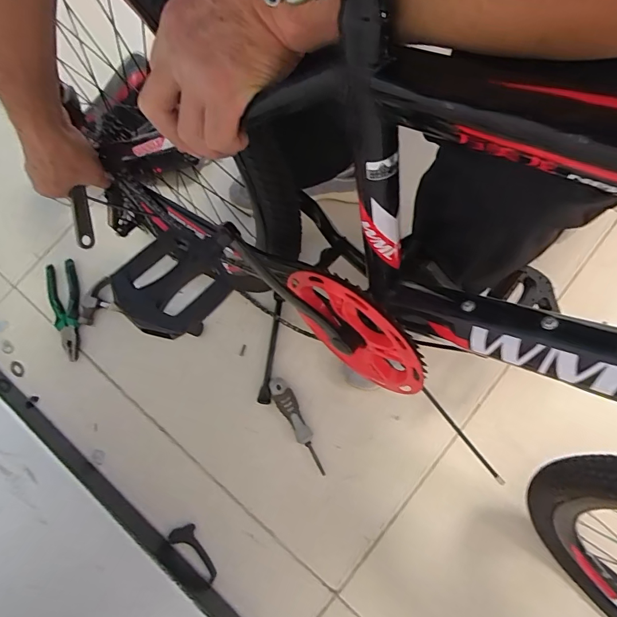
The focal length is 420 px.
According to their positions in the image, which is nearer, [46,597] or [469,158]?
[469,158]

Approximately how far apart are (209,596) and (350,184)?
2.238 feet

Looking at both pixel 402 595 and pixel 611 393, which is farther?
pixel 402 595

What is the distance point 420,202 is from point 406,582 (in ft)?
1.867

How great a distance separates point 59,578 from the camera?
53.4cm

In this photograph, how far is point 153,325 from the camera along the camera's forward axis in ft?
1.036

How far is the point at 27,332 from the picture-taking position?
755 mm

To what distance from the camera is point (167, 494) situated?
2.219 feet

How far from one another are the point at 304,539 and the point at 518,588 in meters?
0.323

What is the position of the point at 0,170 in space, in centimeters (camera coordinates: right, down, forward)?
(-82.7, -37.1, 111.7)

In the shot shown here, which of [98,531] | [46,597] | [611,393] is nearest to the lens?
[611,393]

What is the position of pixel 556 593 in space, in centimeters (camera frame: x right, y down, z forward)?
(36.0, 41.3, 60.3)

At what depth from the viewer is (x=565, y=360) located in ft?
0.942

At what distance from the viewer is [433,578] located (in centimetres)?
63.2

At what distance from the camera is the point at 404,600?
2.057 ft

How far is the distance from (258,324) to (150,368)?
8.24 inches

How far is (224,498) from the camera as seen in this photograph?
671 millimetres

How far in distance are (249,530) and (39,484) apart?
1.019ft

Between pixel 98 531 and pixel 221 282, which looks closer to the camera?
pixel 221 282

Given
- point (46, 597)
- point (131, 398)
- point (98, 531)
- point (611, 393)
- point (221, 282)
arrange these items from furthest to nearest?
point (131, 398) → point (98, 531) → point (46, 597) → point (221, 282) → point (611, 393)

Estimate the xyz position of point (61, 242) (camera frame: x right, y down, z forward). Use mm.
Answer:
(-473, -126, 796)

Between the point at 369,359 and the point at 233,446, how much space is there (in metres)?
0.372

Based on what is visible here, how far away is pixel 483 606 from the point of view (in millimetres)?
613
